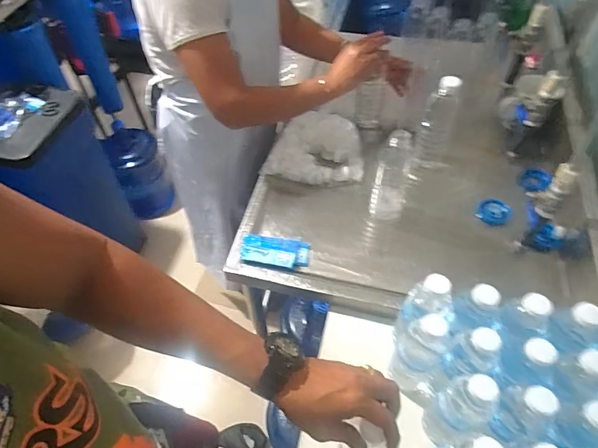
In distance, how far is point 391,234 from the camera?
2.862 ft

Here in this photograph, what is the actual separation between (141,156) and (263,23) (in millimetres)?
1055

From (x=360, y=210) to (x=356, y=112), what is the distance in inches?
11.03

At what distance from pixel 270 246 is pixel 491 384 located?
1.472 ft

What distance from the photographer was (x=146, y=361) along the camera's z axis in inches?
61.43

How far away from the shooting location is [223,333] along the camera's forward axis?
465mm

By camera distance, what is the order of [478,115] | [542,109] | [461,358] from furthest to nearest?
[478,115], [542,109], [461,358]

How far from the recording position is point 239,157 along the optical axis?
1069 mm

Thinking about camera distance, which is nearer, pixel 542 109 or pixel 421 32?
pixel 542 109

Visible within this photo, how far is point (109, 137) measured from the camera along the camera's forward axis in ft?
5.809

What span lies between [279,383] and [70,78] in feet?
6.068

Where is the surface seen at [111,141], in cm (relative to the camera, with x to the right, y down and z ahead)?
(-82.7, -36.6, 177.0)

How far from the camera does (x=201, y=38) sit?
0.760 metres

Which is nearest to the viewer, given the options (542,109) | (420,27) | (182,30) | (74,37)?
(182,30)

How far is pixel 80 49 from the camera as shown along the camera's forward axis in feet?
5.627

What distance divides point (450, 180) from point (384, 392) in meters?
0.589

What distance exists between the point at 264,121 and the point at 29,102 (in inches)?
34.90

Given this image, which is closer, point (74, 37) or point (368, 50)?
point (368, 50)

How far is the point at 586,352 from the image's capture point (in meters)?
0.560

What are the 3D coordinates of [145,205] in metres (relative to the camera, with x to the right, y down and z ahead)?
(-0.819, -0.097, 2.158)

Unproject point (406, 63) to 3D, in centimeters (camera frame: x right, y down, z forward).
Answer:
(24.8, -37.4, 99.6)

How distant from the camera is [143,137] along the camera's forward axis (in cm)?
178.8

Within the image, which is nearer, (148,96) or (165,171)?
(148,96)
